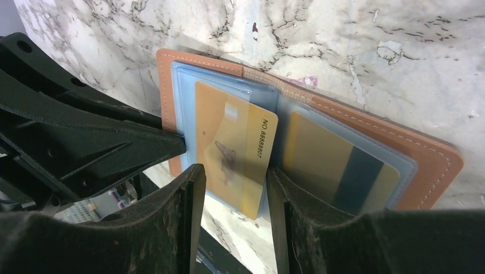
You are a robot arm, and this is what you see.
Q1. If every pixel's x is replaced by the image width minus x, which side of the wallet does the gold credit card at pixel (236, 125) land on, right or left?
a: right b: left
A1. a

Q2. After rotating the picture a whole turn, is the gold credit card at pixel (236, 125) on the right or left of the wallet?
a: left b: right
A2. a

